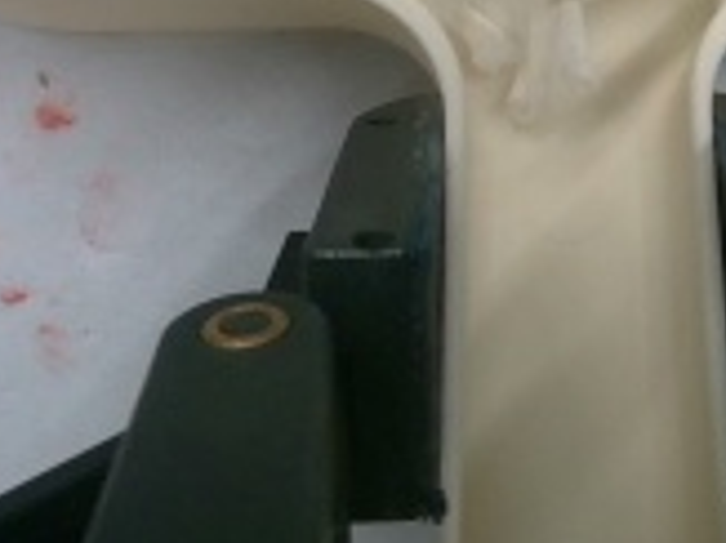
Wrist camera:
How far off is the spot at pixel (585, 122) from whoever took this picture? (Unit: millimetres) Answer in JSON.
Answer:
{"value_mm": 93}
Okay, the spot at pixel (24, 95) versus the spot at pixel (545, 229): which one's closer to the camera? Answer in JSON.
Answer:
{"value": "spot at pixel (545, 229)"}
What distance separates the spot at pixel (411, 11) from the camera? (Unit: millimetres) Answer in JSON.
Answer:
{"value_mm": 86}
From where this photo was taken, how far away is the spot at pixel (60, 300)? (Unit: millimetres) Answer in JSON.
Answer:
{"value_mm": 113}
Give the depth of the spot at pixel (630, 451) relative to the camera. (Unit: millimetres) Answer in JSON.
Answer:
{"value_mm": 87}
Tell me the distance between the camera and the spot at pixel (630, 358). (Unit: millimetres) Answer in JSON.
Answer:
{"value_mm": 89}
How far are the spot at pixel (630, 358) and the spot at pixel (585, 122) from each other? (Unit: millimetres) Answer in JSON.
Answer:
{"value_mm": 24}
